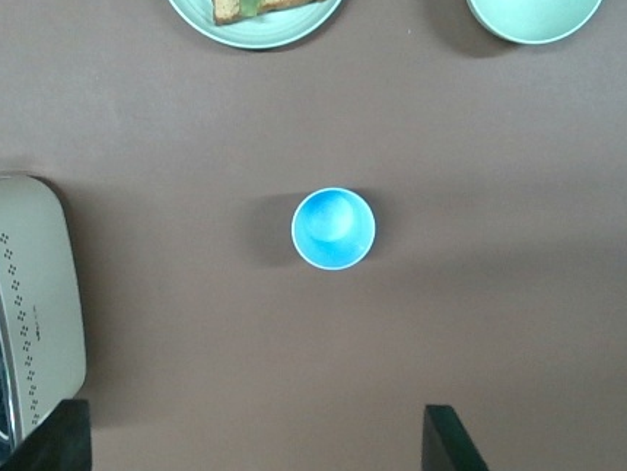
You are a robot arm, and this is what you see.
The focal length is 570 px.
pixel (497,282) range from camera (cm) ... 62.8
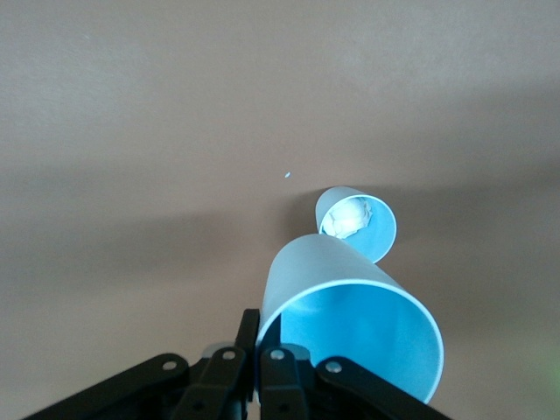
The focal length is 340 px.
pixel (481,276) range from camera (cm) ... 45.1
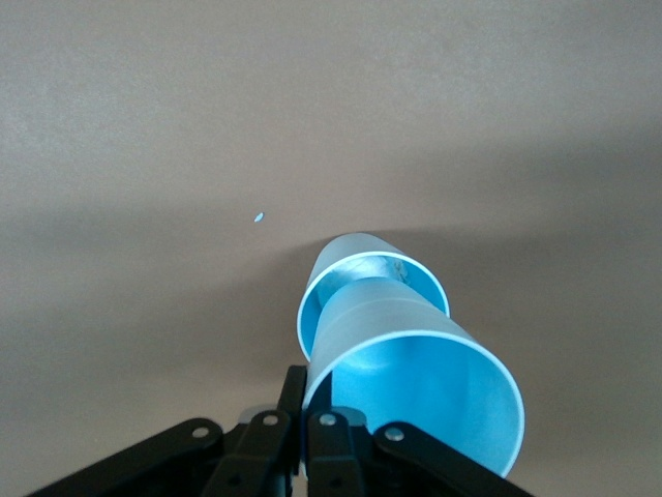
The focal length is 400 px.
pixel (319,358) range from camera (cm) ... 14.3
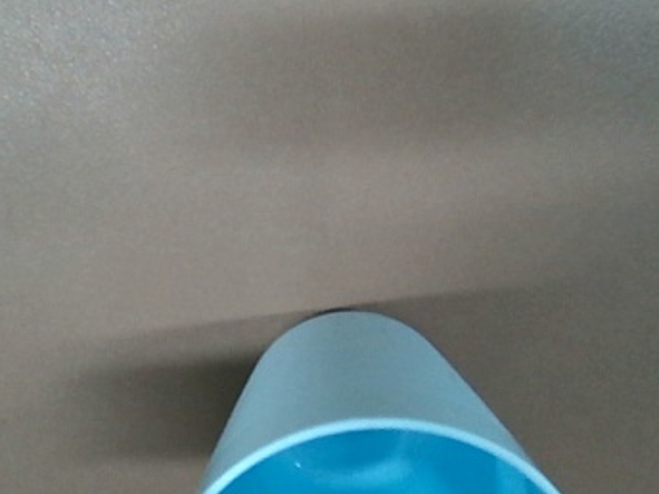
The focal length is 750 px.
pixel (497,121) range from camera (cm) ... 19.2
